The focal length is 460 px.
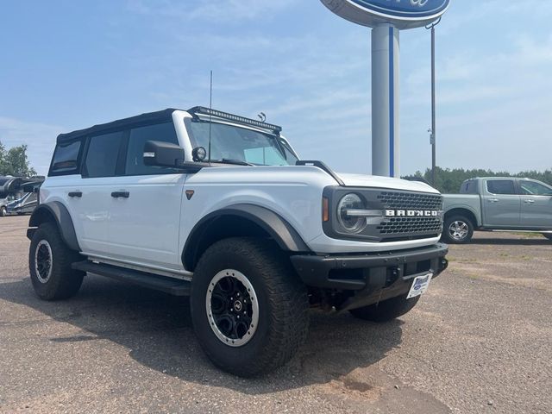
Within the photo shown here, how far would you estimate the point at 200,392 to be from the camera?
2.93m

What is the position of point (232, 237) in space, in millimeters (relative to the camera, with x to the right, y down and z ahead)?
(-328, 230, 3445)

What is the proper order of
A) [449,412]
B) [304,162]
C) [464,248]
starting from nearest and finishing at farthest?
[449,412]
[304,162]
[464,248]

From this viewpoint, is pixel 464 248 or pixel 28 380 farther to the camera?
pixel 464 248

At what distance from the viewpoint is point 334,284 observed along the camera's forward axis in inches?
113

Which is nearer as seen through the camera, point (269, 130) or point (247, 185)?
point (247, 185)

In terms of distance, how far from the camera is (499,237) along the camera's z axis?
14.1m

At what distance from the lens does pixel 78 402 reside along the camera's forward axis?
9.18ft

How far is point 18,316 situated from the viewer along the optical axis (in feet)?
15.3

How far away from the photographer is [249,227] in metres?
3.48

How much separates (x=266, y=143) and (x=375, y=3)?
31.4 feet

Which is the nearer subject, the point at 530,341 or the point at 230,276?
the point at 230,276

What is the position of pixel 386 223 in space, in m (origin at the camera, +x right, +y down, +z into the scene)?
(0.77, 0.12, 3.20)

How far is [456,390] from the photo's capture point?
304cm

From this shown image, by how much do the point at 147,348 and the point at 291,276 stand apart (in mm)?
1506

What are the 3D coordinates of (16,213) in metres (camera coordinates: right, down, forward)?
(-15.46, 0.39, 27.31)

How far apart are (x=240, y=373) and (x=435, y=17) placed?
13007 mm

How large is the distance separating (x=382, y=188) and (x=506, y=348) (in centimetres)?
187

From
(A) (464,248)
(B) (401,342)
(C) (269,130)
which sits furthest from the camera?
(A) (464,248)

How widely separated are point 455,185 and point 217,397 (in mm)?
21261

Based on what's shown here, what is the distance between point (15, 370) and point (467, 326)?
3910mm

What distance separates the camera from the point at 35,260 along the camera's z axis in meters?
5.45

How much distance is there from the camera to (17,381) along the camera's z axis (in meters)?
3.08
